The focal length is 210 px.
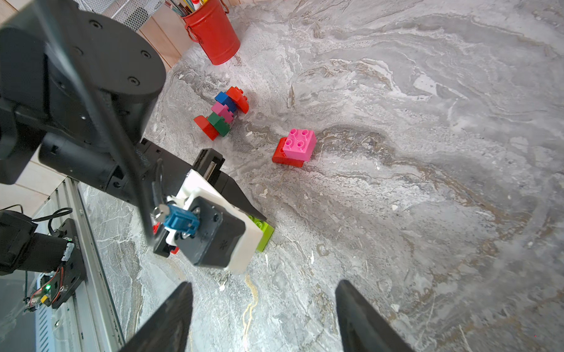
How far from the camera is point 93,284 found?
0.332 meters

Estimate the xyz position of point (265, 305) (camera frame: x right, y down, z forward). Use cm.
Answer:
(-2.0, 13.4, 22.8)

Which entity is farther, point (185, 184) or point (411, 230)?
point (411, 230)

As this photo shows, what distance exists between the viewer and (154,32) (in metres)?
0.601

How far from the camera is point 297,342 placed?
0.203 metres

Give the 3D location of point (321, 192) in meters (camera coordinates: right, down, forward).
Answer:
(0.048, 0.019, 0.265)

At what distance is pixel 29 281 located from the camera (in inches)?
15.55

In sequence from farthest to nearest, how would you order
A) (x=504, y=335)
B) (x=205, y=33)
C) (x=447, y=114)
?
(x=205, y=33)
(x=447, y=114)
(x=504, y=335)

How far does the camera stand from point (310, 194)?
0.883ft

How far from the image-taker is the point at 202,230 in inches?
4.67

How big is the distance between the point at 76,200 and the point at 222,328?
0.530 m

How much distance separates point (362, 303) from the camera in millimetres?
79

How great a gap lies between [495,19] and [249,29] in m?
0.488

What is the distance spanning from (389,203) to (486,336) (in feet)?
0.371

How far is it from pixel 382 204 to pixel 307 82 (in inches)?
9.31

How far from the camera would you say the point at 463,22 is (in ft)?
0.995

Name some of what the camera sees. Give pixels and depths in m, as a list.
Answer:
- pink brick (297, 147): 0.258 m

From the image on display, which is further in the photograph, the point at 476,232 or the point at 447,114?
the point at 447,114
